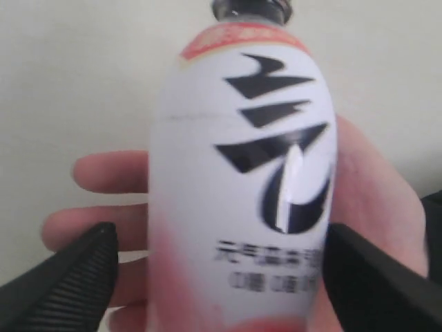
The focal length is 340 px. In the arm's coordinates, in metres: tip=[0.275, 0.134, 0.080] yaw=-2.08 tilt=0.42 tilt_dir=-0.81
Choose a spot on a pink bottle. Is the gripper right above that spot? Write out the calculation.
Pink bottle: at (242, 174)
Where the gripper would land: (224, 248)
Offset right in the picture: about -0.001 m
Offset up in the picture: about 0.026 m
Picture right, in the arm's axes = (cos(yaw), sin(yaw)) = (cos(-2.08), sin(-2.08)) = (-0.487, -0.873)
Picture up, in the arm's axes = (-sin(yaw), cos(yaw)) = (0.873, -0.487)
Move = offset right * picture right + offset up * picture up = -0.001 * (-0.487, -0.873) + 0.026 * (0.873, -0.487) = (0.023, -0.012) m
Target = tip + move = (0.275, 0.134) + (0.023, -0.012) = (0.298, 0.122) m
Distance to move = sqrt(0.023^2 + (-0.012)^2) = 0.026 m
Lined up (within 0.02 m)? 0.026 >= 0.02, so no
